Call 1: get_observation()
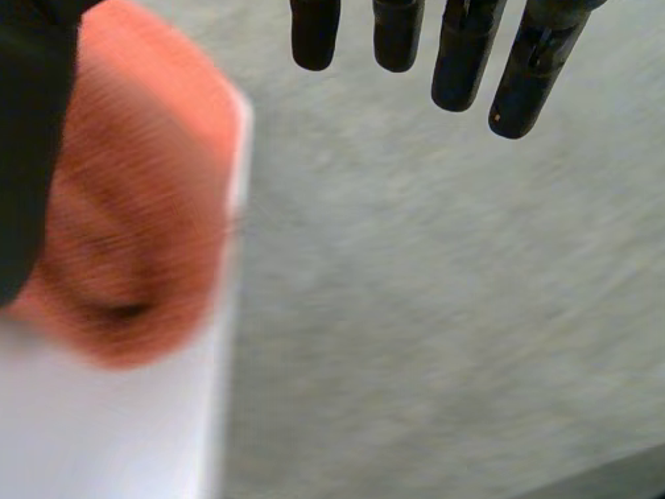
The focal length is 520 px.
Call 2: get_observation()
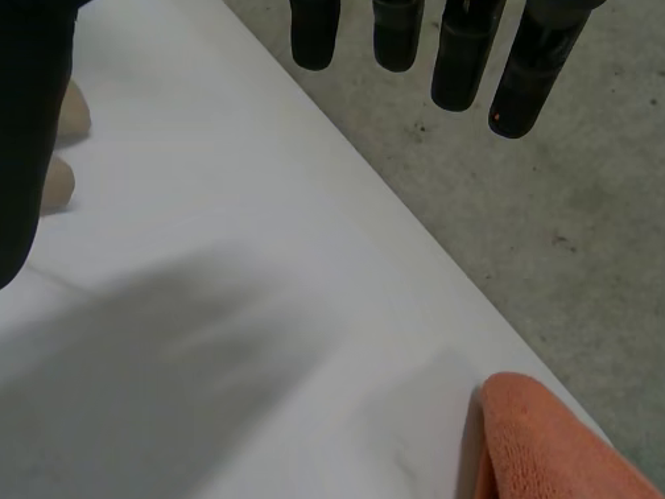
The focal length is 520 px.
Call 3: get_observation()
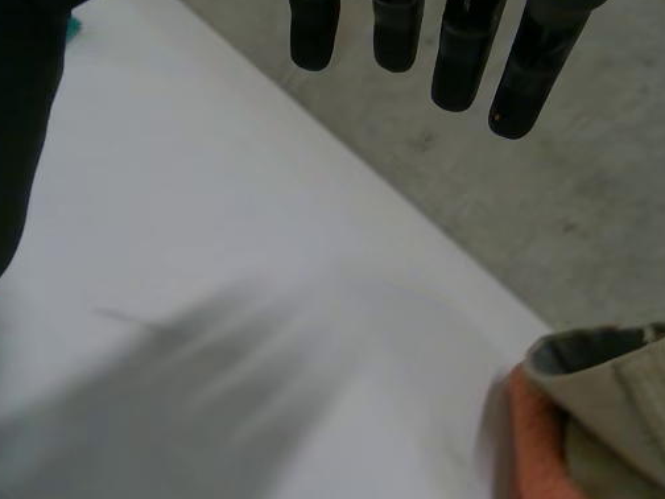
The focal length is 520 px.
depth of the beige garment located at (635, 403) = 25cm
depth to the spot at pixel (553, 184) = 64cm
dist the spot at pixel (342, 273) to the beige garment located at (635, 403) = 22cm
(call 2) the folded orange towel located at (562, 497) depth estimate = 24cm
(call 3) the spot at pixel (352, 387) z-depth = 32cm
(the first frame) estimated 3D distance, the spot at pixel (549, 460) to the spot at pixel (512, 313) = 38cm
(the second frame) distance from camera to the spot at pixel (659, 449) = 61cm
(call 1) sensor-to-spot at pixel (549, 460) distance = 95cm
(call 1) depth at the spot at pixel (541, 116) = 58cm
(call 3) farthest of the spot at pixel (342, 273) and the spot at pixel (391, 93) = the spot at pixel (391, 93)
